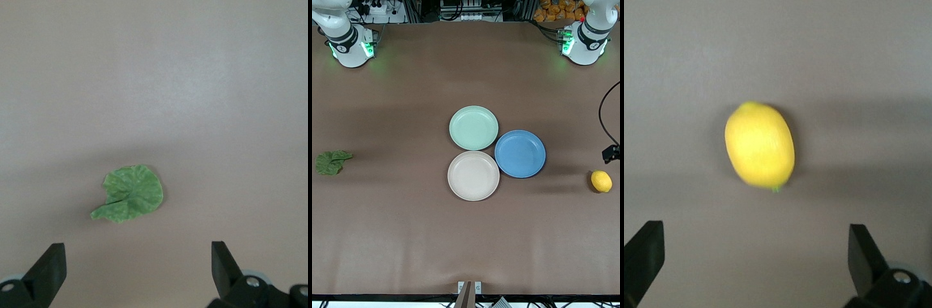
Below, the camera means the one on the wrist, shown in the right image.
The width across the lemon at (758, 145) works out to 0.065 m.
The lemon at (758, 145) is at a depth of 0.282 m.
